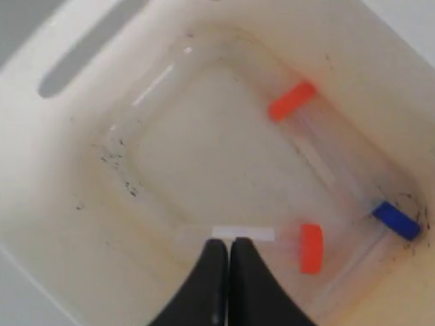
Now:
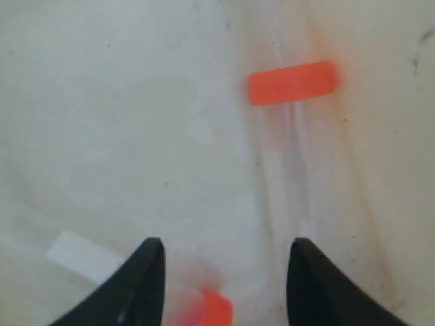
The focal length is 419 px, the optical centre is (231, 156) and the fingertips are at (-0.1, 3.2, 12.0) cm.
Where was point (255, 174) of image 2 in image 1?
[299, 157]
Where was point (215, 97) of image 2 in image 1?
[256, 127]
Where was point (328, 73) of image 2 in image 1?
[306, 86]
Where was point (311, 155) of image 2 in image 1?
[325, 132]
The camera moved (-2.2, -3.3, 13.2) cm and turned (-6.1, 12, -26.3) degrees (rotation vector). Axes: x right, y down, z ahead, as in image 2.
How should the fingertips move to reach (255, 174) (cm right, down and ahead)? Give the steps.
Same point in image 1: (299, 157)
Lens distortion: small
Corrected for the turn = (299, 157) rotated by (6.1, -12, 26.3) degrees = (216, 124)
Shift in y = 124 − 174 = -50 px
Pixels from centre = 124 − 156 = -32 px
Depth = (focal length × move down − pixels from centre × move ahead) / shift = (419 × (-3.3) − (-32) × 13.2) / (-50) = (-1382.7 − (-422.4)) / (-50) = -960.3 / (-50) = 19.2 cm
Right of the camera = (x − centre x) × depth / focal length = (255 − 231) × 19.2 / 419 = 1.1 cm
Down from the camera = (y − centre y) × depth / focal length = (174 − 156) × 19.2 / 419 = 0.8 cm
Offset = (right, down, depth) − fingertips = (1.1, 0.8, 19.2) − (-0.1, 3.2, 12.0) = (1.2, -2.4, 7.2) cm
Would closing now pinch that exact spot? no
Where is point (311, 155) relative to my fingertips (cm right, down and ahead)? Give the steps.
Same point in image 1: (325, 132)
Lens distortion: small
Corrected for the turn = (325, 132) rotated by (6.1, -12, 26.3) degrees = (250, 113)
Shift in x = 250 − 311 = -61 px
Pixels from centre = 250 − 231 = 19 px
Depth = (focal length × move right − pixels from centre × move ahead) / shift = (419 × (-2.2) − 19 × 13.2) / (-61) = (-921.8 − 250.8) / (-61) = -1172.6 / (-61) = 19.2 cm
Right of the camera = (x − centre x) × depth / focal length = (311 − 231) × 19.2 / 419 = 3.7 cm
Down from the camera = (y − centre y) × depth / focal length = (155 − 156) × 19.2 / 419 = 0.0 cm
Offset = (right, down, depth) − fingertips = (3.7, 0.0, 19.2) − (-0.1, 3.2, 12.0) = (3.8, -3.2, 7.2) cm
Would closing now pinch that exact spot? no
